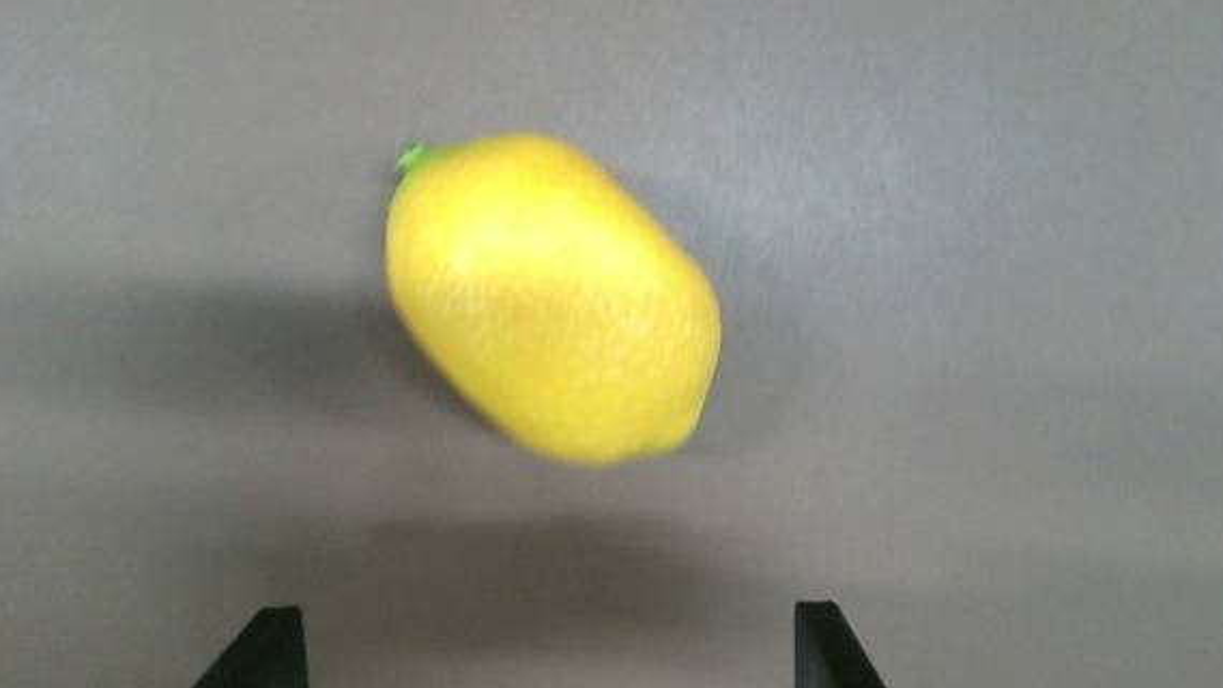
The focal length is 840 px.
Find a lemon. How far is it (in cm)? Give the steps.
Location: (555, 304)
Endpoints: (455, 386), (639, 202)
Size in pixels = √((639 − 455)² + (386 − 202)²) = 260 px
Physical size ≈ 5.4 cm
Depth = focal length × physical size / size in pixels = 840 × 5.4 / 260 = 17.4 cm
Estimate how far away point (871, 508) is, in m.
0.23
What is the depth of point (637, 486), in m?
0.22
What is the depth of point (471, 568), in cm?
22.4
